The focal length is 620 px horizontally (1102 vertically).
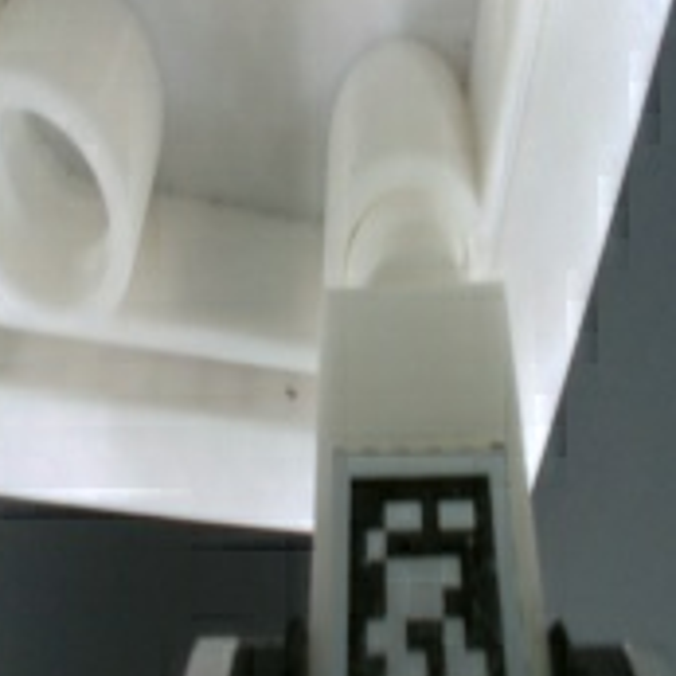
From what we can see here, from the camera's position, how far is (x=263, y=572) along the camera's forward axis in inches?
8.09

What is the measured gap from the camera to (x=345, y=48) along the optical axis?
133mm

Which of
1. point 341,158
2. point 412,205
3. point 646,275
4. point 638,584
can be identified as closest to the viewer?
point 412,205

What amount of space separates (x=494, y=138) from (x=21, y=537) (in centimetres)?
16.3

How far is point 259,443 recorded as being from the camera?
0.458 ft

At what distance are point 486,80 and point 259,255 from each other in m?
0.056

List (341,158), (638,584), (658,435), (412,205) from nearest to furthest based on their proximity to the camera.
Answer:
(412,205) → (341,158) → (658,435) → (638,584)

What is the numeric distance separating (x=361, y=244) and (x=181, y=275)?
52 millimetres

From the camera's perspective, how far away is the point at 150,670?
0.227 meters

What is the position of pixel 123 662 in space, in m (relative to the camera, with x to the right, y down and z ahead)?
(-0.076, 0.065, 0.225)

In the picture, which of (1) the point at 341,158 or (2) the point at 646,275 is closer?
(1) the point at 341,158

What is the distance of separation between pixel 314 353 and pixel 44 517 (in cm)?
10.8

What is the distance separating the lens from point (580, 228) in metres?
0.117

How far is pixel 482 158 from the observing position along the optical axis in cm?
11.7

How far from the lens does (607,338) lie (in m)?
0.165

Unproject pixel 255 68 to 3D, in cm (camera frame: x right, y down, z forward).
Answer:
(-1.8, -3.3, 13.6)

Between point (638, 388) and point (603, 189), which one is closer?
point (603, 189)

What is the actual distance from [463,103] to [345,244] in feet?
0.124

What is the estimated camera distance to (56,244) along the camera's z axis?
135mm

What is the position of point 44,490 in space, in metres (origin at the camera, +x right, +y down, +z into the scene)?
(-0.067, 0.020, 0.147)

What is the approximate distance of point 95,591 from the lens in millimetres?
210

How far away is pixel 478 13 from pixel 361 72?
2.5 centimetres

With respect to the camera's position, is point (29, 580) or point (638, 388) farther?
point (29, 580)
